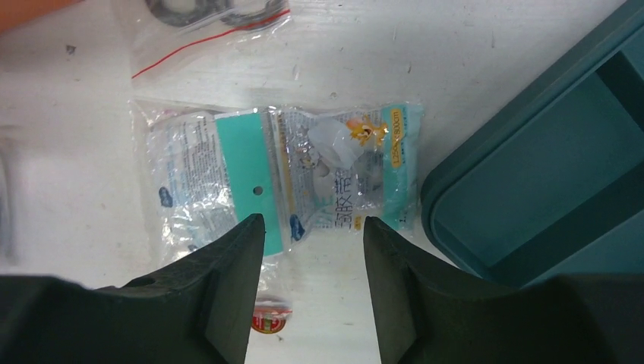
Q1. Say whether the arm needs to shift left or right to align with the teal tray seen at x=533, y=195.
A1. Right.

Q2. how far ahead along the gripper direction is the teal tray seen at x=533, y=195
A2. 0.026 m.

